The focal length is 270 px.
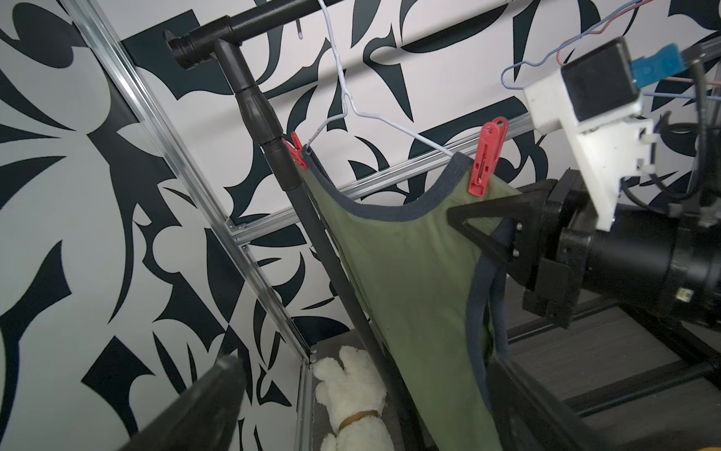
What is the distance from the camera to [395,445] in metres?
0.55

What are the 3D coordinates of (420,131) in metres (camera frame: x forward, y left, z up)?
(0.599, -0.133, 0.196)

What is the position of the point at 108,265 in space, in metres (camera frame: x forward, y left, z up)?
(0.365, 0.336, -0.050)

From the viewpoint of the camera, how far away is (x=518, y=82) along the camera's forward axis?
579 mm

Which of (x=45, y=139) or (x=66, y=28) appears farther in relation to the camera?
(x=66, y=28)

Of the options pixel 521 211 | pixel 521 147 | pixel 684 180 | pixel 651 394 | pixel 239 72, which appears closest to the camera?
pixel 521 211

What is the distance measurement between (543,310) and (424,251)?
4.17 inches

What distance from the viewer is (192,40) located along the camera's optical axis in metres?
0.23

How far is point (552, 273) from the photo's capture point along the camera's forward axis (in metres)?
0.17

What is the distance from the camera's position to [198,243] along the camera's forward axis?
545 millimetres

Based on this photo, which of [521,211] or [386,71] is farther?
[386,71]

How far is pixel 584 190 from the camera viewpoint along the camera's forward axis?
18.2 cm

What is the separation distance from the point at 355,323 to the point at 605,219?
0.33 m

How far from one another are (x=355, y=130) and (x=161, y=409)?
21.21 inches

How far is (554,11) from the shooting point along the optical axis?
0.52m

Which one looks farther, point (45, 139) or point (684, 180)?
point (684, 180)

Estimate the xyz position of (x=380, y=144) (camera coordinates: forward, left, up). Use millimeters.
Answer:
(601, -45, 169)

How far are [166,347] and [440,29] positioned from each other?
2.266ft

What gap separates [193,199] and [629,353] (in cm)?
93.1

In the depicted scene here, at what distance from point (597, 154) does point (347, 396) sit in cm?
57.0

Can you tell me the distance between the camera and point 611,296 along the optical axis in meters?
0.17

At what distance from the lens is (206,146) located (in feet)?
1.82

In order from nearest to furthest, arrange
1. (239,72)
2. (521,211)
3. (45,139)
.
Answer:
(521,211), (239,72), (45,139)
